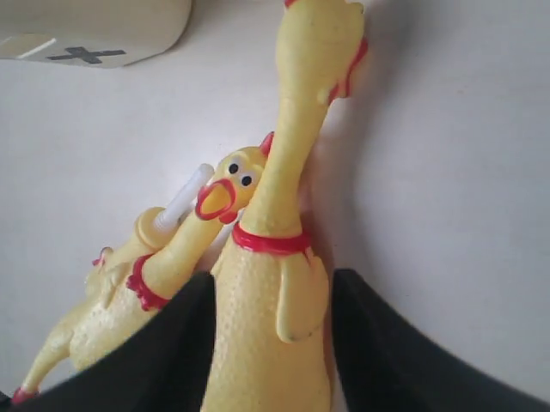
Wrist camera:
1. How much approach distance remains between the fingertips and the whole rubber chicken near <271, 281>?
0.096 m
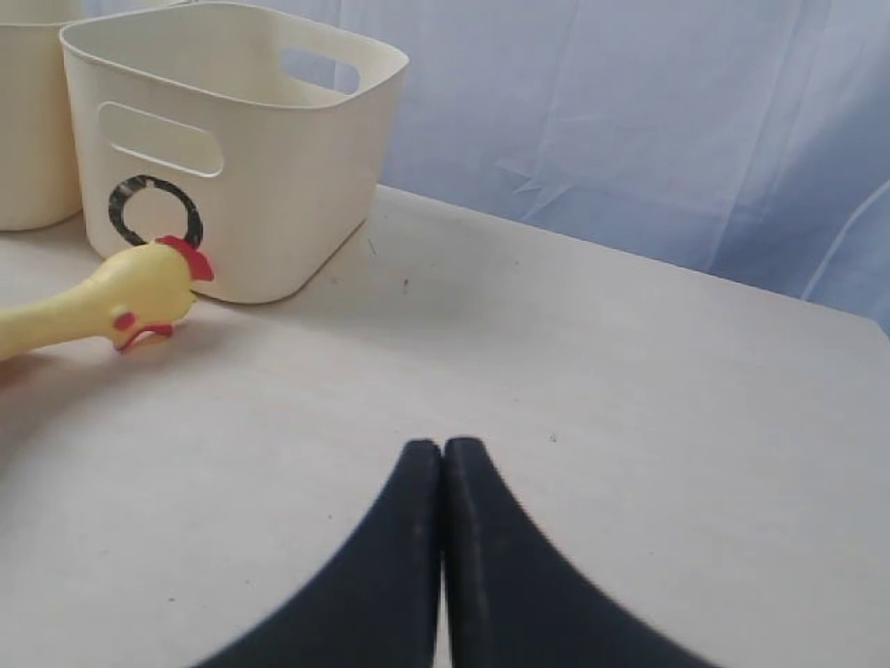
2. How much approach distance remains between the fingertips and the whole rubber chicken near <136, 292>?
0.257 m
